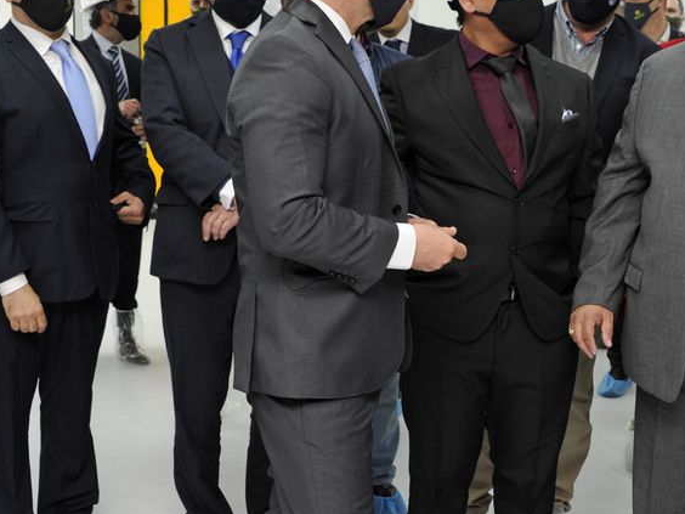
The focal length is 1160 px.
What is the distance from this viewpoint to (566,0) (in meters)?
3.56

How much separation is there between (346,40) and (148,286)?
20.9 ft

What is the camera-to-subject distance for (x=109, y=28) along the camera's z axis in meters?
6.04

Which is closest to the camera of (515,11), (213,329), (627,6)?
(515,11)

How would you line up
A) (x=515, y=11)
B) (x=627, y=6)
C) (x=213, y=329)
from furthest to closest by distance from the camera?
(x=627, y=6), (x=213, y=329), (x=515, y=11)

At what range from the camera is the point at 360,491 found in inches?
94.2

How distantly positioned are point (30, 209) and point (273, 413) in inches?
50.0

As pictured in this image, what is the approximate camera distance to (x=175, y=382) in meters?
3.49

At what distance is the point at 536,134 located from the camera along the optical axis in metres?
2.80

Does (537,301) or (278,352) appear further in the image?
(537,301)

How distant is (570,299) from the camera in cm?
289

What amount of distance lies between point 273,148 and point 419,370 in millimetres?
870

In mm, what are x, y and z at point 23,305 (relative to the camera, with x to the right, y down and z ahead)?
(-873, 134, 3269)

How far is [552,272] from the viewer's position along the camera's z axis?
2842 mm

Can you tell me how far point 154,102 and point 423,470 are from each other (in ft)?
4.40

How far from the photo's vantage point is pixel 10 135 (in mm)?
3273

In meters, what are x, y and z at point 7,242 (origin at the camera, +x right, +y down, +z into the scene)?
(-0.91, -0.04, 3.26)

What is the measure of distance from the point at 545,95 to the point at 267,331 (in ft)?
3.15

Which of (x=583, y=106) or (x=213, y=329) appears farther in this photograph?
(x=213, y=329)

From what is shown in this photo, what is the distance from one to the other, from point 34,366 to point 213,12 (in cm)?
116

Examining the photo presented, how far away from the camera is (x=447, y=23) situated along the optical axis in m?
14.9

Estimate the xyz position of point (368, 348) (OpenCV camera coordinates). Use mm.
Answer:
(54, 185, 2362)

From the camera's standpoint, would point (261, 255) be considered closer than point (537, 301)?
Yes
